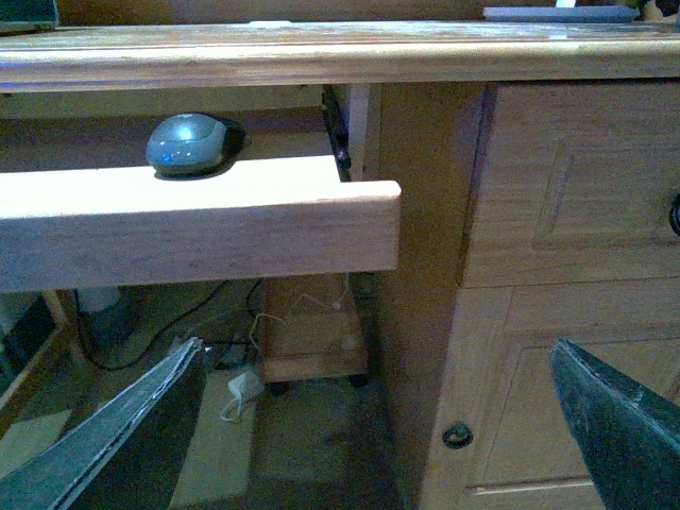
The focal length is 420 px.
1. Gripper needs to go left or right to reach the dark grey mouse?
left
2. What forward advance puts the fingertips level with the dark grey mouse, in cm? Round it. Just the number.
19
